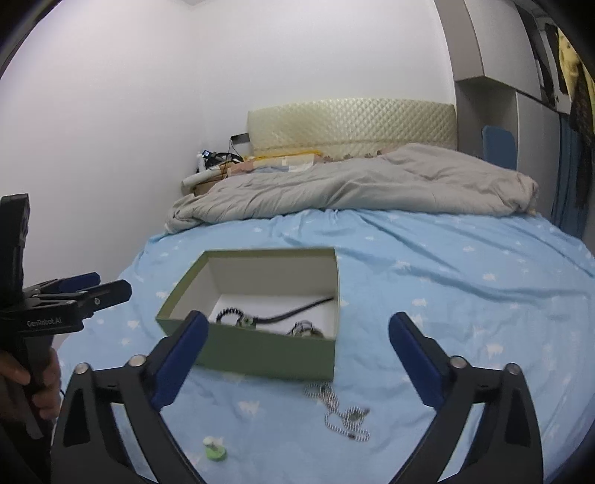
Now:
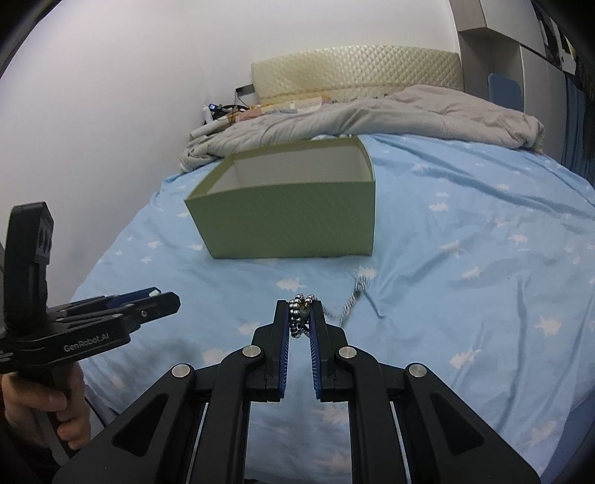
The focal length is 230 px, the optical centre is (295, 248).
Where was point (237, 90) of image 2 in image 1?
[232, 138]
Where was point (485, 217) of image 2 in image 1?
[462, 328]
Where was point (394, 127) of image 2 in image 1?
[382, 203]
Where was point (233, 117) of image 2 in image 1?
[225, 168]
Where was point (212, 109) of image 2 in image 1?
[206, 156]
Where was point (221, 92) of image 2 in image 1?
[217, 135]
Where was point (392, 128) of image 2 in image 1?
[380, 204]
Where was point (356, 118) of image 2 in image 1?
[343, 192]
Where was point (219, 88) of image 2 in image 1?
[217, 132]
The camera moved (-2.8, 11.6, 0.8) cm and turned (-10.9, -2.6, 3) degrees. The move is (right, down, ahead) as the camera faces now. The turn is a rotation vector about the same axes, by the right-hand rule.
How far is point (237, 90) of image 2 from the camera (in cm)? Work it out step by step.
In image 1: (232, 138)
Lens distortion: too large to triangulate
Estimated depth ≈ 163.1 cm
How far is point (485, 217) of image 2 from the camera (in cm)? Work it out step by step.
In image 1: (462, 328)
Lens distortion: too large to triangulate
Estimated depth ≈ 28.8 cm
